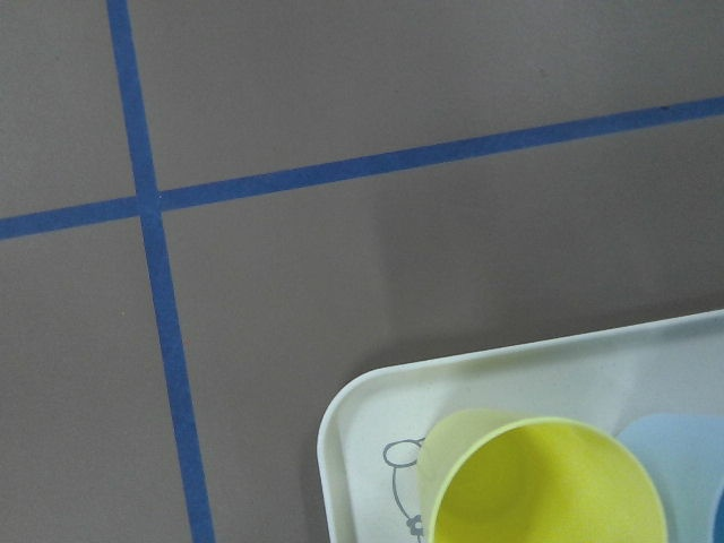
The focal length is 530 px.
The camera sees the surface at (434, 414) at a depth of 9.7 inches.
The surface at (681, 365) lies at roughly 10.2 inches from the camera.
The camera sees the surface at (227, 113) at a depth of 10.1 inches.
